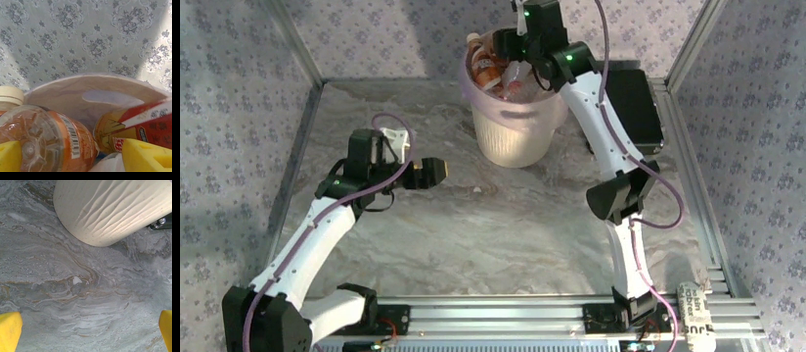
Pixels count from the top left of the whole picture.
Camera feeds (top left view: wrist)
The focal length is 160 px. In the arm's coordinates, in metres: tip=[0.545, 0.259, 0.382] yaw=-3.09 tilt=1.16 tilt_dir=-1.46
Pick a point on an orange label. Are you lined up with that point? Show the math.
Orange label: at (85, 141)
Going straight down, the gripper lands at: (74, 155)
Offset right in the image ≈ 0.007 m
Offset up in the image ≈ 0.016 m
Image right, in the arm's axes = (cos(yaw), sin(yaw)) = (cos(-3.09), sin(-3.09)) = (-0.999, -0.052)
Image up, in the arm's axes = (-sin(yaw), cos(yaw)) = (0.052, -0.999)
Move = offset right × image right + offset up × image up = 0.007 × (-0.999, -0.052) + 0.016 × (0.052, -0.999) = (-0.006, -0.016) m
Goal = tip + move = (0.545, 0.259) + (-0.006, -0.016) = (0.539, 0.243) m
Length of the move = √((-0.006)² + (-0.016)²) = 0.017 m
Lined up (within 0.02 m)? 0.017 < 0.02, so yes
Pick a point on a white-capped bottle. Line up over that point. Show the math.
White-capped bottle: at (5, 97)
Going straight down, the gripper lands at: (74, 155)
Offset right in the image ≈ -0.066 m
Offset up in the image ≈ 0.059 m
Image right, in the arm's axes = (cos(yaw), sin(yaw)) = (cos(-3.09), sin(-3.09)) = (-0.999, -0.052)
Image up, in the arm's axes = (-sin(yaw), cos(yaw)) = (0.052, -0.999)
Move = offset right × image right + offset up × image up = -0.066 × (-0.999, -0.052) + 0.059 × (0.052, -0.999) = (0.069, -0.056) m
Goal = tip + move = (0.545, 0.259) + (0.069, -0.056) = (0.614, 0.203) m
Length of the move = √(0.069² + (-0.056)²) = 0.089 m
Lined up before moving (within 0.02 m)? 0.089 ≥ 0.02, so no
